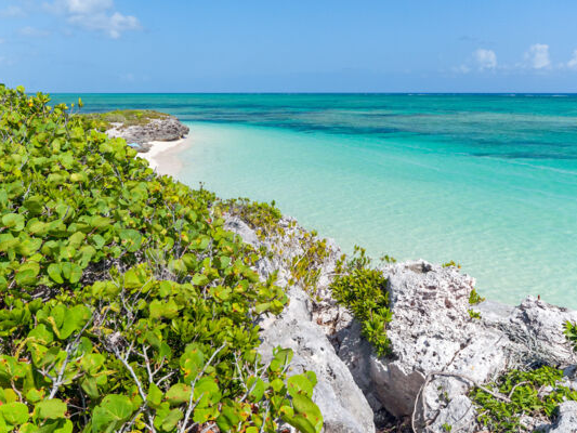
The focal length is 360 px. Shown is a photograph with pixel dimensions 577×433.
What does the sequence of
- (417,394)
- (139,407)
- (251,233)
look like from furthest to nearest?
(251,233)
(417,394)
(139,407)

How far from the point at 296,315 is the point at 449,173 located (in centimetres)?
1686

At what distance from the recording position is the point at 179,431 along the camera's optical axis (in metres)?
1.56

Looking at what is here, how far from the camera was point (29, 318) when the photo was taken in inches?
68.7

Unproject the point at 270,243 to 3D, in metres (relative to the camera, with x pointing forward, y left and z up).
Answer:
(6.36, 0.33, -0.47)

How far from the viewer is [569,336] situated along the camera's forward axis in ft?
10.7

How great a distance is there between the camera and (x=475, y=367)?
368 centimetres

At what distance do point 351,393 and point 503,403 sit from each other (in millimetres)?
1332

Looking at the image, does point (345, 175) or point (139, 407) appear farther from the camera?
point (345, 175)

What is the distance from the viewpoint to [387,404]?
13.9 feet

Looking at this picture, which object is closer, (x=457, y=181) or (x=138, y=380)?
(x=138, y=380)

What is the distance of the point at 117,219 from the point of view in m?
2.76

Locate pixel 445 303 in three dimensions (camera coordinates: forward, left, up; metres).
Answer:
(4.41, -1.89, -1.05)

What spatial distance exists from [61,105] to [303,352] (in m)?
4.94

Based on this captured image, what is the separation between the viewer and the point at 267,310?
242 centimetres

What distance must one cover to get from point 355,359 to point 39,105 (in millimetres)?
6280

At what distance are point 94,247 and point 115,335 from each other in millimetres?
659

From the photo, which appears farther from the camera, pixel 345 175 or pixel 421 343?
pixel 345 175

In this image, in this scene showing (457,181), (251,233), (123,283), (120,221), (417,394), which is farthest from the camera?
(457,181)

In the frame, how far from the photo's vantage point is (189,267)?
2460 mm

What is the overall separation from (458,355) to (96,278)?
3.60 m

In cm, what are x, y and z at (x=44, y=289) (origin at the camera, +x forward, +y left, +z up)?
(237, 163, -49)

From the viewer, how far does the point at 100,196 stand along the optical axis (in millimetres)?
3109
